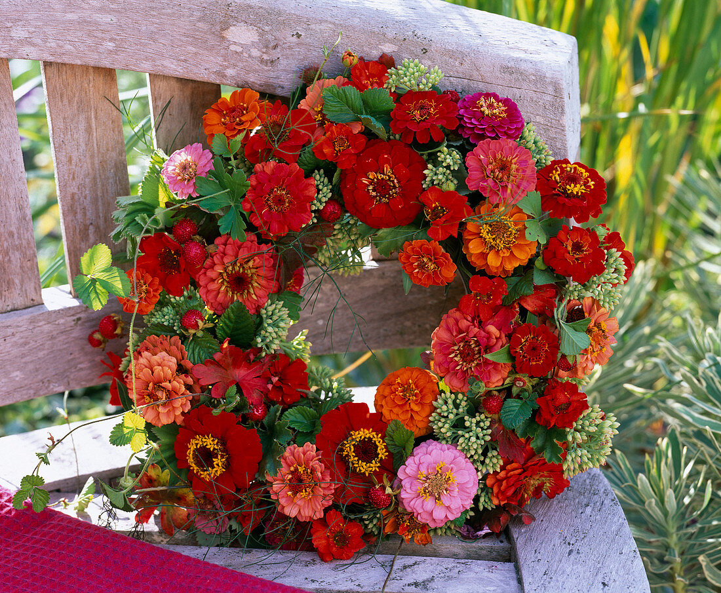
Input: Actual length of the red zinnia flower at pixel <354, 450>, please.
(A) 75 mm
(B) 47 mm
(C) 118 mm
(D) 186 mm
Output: (A)
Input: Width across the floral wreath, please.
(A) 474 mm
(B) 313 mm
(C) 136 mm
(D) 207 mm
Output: (A)
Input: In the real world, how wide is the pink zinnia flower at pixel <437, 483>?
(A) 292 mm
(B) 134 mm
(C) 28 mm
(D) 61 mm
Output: (D)
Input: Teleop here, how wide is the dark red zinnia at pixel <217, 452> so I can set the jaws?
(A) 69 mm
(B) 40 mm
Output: (A)
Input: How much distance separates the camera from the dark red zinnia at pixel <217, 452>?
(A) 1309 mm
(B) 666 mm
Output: (B)
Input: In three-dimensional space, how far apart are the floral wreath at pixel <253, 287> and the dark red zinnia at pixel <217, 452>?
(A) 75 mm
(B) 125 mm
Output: (B)
